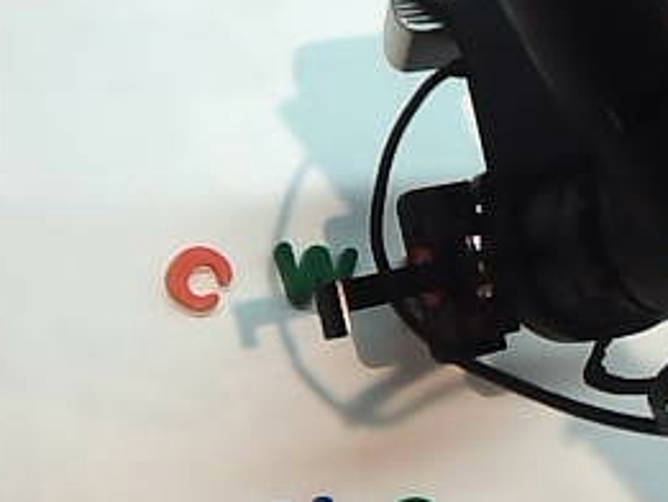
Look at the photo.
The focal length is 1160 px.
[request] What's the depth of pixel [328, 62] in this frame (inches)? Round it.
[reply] 19
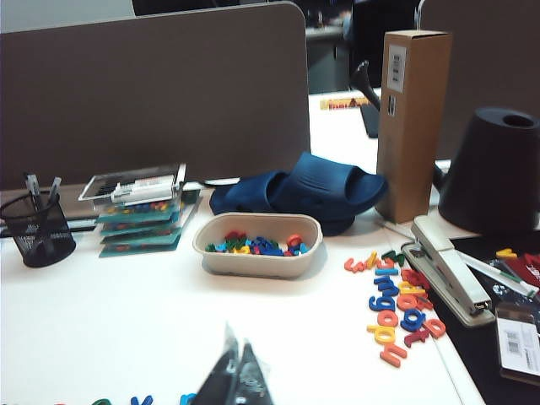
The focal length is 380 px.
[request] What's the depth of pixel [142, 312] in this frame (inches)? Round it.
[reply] 21
